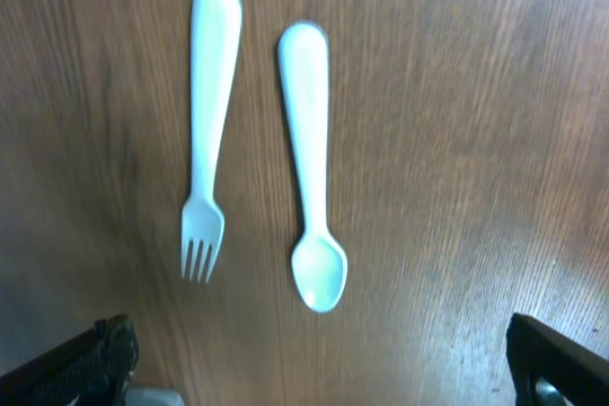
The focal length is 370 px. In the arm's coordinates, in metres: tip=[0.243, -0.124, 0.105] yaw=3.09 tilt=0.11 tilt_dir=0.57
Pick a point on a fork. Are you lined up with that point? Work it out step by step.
Fork: at (209, 95)
Going straight down, the gripper lands at: (333, 165)
Offset right in the picture ≈ -0.059 m
Offset up in the picture ≈ 0.038 m
Picture right, in the arm's axes = (cos(yaw), sin(yaw)) = (cos(3.09), sin(3.09)) = (-0.999, 0.052)
Picture up, in the arm's axes = (-sin(yaw), cos(yaw)) = (-0.052, -0.999)
Move = offset right × picture right + offset up × picture up = -0.059 × (-0.999, 0.052) + 0.038 × (-0.052, -0.999) = (0.057, -0.041) m
New position = tip + move = (0.243, -0.124) + (0.057, -0.041) = (0.300, -0.165) m
Length of the move = √(0.057² + (-0.041)²) = 0.070 m
Lined up (within 0.02 m)? 0.070 ≥ 0.02, so no
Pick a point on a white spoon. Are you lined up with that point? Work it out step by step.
White spoon: at (319, 263)
Going straight down, the gripper lands at: (333, 165)
Offset right in the picture ≈ -0.006 m
Offset up in the picture ≈ -0.059 m
Picture right, in the arm's axes = (cos(yaw), sin(yaw)) = (cos(3.09), sin(3.09)) = (-0.999, 0.052)
Picture up, in the arm's axes = (-sin(yaw), cos(yaw)) = (-0.052, -0.999)
Move = offset right × picture right + offset up × picture up = -0.006 × (-0.999, 0.052) + (-0.059) × (-0.052, -0.999) = (0.009, 0.059) m
New position = tip + move = (0.243, -0.124) + (0.009, 0.059) = (0.252, -0.065) m
Length of the move = √(0.009² + 0.059²) = 0.060 m
Lined up (within 0.02 m)? 0.060 ≥ 0.02, so no
